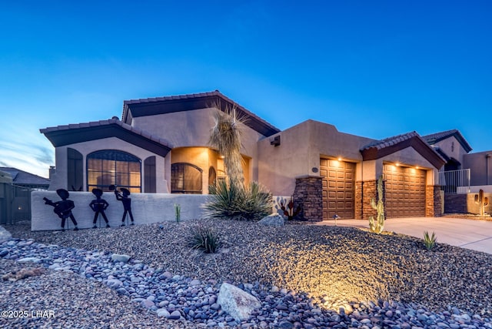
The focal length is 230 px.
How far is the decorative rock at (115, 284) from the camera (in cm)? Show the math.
Endpoints: (106, 281), (122, 285)
Actual size: about 26.5 cm
Size in the image = sqrt((122 - 106)^2 + (285 - 281)^2) = 16 px
Depth = focal length * actual size / size in the image = 230 * 26.5 / 16 = 380.9 cm
